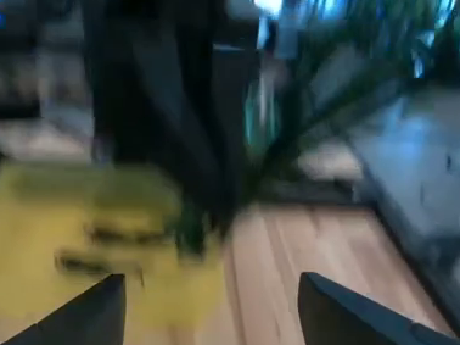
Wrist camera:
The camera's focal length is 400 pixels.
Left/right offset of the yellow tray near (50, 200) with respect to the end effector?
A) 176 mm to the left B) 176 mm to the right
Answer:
A) 176 mm to the left
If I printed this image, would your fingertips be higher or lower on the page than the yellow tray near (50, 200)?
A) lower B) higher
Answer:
A) lower
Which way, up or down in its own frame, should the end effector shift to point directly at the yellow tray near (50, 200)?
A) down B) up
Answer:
A) down
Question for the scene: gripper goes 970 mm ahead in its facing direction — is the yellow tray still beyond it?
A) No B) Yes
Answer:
A) No
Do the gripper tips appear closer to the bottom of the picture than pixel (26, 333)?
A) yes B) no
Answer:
B) no
